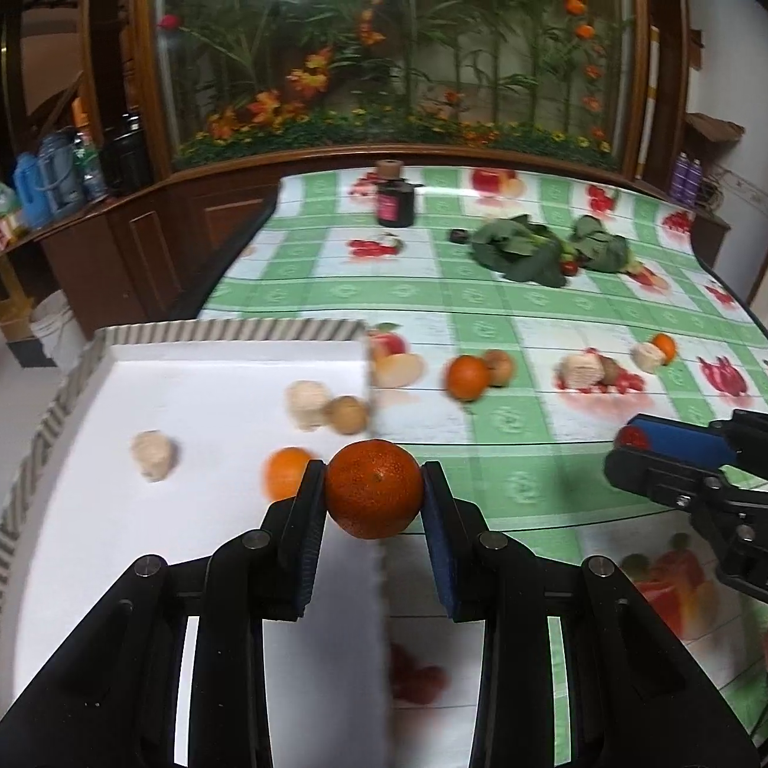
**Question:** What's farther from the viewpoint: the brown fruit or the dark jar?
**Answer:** the dark jar

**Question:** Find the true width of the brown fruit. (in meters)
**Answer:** about 0.026m

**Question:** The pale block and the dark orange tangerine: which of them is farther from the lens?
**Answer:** the pale block

